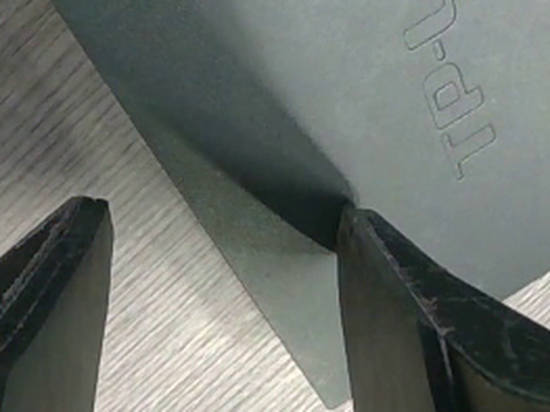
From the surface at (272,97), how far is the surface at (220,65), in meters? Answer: Straight line: 0.011 meters.
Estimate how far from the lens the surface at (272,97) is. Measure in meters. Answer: Roughly 0.130 meters.
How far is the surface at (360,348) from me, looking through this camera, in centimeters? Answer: It's about 12.6 centimeters away.
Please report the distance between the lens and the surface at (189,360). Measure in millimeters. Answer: Looks like 197 millimeters.
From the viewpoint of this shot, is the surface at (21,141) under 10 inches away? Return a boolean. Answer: true
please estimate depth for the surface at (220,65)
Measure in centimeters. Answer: It's about 12.3 centimeters away.
